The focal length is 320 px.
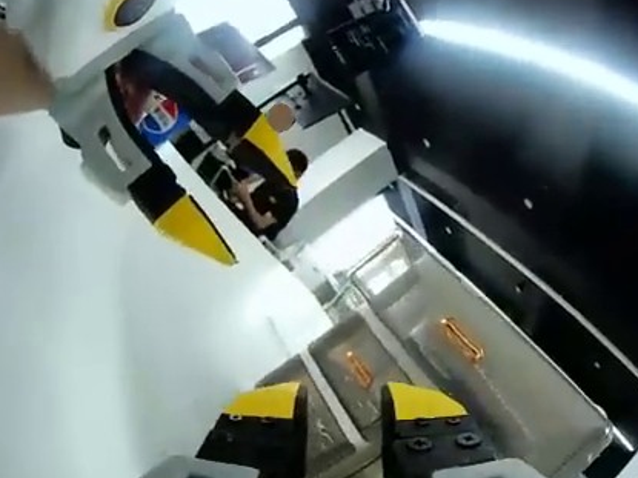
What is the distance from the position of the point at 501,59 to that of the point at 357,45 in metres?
1.84

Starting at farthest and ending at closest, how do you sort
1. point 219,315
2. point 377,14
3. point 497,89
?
point 497,89
point 377,14
point 219,315

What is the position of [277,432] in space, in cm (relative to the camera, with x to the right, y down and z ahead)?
(-1.1, 4.9, 7.2)

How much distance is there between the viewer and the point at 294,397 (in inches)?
3.69

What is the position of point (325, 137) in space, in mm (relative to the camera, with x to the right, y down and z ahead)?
(84, -1603, 4968)

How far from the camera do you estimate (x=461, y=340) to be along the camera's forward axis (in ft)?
0.57

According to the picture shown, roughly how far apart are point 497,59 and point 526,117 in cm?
52.7

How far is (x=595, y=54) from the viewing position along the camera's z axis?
117.0 cm

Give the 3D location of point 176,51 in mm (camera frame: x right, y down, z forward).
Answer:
(-78, -98, 139)

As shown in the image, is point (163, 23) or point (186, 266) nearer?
point (163, 23)

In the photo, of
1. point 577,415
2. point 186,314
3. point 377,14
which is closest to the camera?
point 577,415

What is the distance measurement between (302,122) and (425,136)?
7.348ft

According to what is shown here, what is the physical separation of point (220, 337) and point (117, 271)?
13.7cm

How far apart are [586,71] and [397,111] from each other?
274.8 cm

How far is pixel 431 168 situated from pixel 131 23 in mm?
4159

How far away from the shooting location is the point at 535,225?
268.4cm

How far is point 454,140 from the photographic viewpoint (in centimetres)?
313.1

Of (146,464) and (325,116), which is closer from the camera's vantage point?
(146,464)

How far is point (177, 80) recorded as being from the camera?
14.6 centimetres

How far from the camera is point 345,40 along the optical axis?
2.803ft

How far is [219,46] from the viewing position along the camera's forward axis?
0.87m

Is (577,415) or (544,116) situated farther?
(544,116)

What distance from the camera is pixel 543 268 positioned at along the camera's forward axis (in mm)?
2880
